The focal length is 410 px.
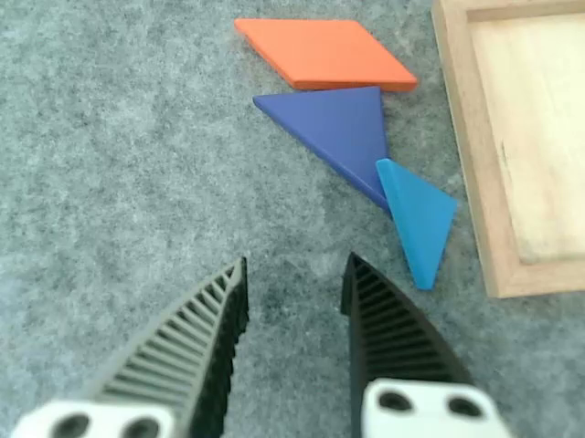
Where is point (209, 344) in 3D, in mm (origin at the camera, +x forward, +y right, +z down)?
(93, -18, 28)

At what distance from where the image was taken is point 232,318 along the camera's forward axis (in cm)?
10.9

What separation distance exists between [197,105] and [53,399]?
0.12m

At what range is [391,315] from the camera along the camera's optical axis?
0.10 meters

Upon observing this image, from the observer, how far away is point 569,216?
0.15 m

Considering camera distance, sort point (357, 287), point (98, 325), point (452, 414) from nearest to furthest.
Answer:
1. point (452, 414)
2. point (357, 287)
3. point (98, 325)

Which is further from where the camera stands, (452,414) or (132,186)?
(132,186)

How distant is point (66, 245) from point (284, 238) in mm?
78

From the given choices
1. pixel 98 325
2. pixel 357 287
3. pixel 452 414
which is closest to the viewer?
pixel 452 414

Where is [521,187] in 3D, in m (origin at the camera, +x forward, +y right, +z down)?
(0.152, 0.085, -0.012)

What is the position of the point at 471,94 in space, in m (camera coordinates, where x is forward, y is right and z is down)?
(0.157, 0.068, -0.048)

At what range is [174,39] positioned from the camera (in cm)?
16.6

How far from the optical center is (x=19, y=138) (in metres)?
0.16

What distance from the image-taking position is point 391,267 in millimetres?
147

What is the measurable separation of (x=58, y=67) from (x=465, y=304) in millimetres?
178

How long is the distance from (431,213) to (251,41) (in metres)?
0.09

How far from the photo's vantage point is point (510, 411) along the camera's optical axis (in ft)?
0.45

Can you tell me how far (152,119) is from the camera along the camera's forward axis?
15.9cm

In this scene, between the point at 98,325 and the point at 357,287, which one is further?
the point at 98,325

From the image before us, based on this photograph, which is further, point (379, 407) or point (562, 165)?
point (562, 165)

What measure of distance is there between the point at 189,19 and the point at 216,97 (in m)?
0.04

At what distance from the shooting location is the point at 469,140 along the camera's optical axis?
151 mm

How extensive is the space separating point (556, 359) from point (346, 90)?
11.9cm
